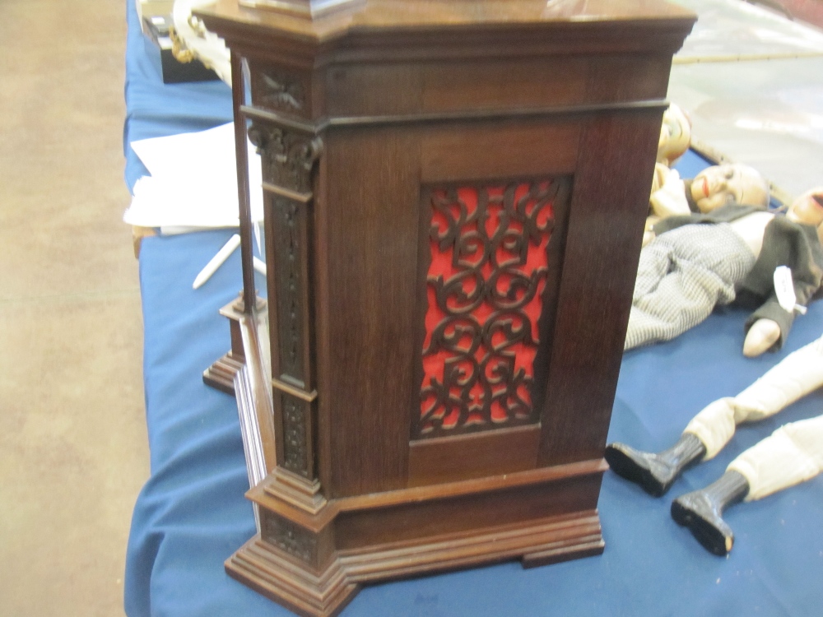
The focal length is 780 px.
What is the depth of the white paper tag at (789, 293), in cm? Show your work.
Edges: (780, 265), (800, 314)
True size ≈ 8.2 cm
Apparent size = √((800 - 780)² + (314 - 265)²) = 53 px
Depth = focal length · true size / apparent size = 780 · 8.2 / 53 = 120.7 cm
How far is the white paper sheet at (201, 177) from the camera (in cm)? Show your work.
Edges: (124, 214), (263, 214)
True size ≈ 25.8 cm
Apparent size = 263 - 124 = 139 px
Depth = focal length · true size / apparent size = 780 · 25.8 / 139 = 144.8 cm
